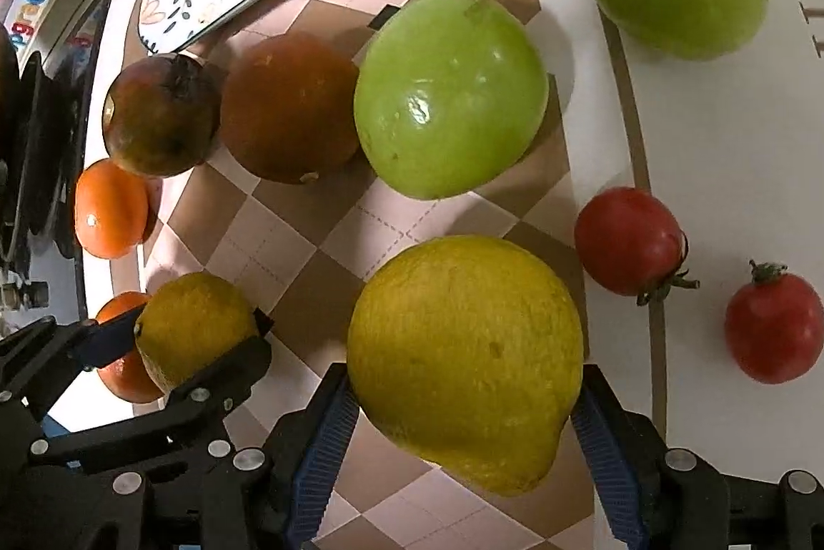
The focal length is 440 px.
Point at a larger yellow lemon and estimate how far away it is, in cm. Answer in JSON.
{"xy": [467, 360], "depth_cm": 8.9}
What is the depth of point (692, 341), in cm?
10.8
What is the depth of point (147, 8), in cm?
17.6
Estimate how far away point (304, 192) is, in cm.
15.6
